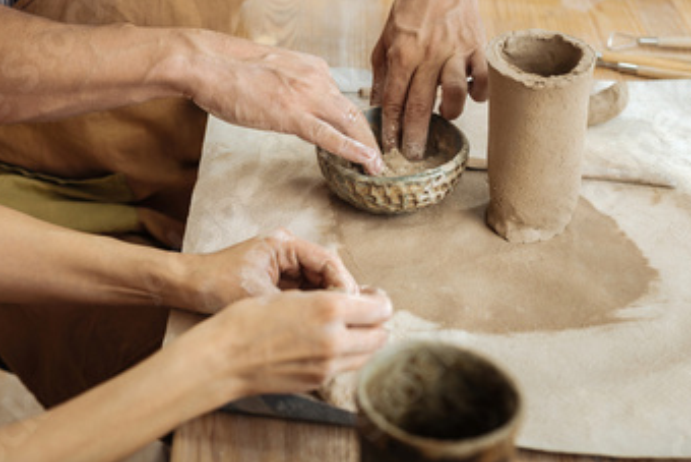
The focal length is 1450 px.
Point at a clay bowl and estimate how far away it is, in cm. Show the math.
Pixel: (399, 186)
Edge pixels: (332, 188), (466, 157)
Size in pixels = sqrt((466 - 332)^2 + (188 - 157)^2) = 138 px
Actual size ≈ 10.6 cm
Distance from the camera = focal length * actual size / size in pixels = 1450 * 10.6 / 138 = 111.4 cm
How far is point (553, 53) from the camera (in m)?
1.095
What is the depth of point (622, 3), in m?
1.479
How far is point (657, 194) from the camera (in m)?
1.162
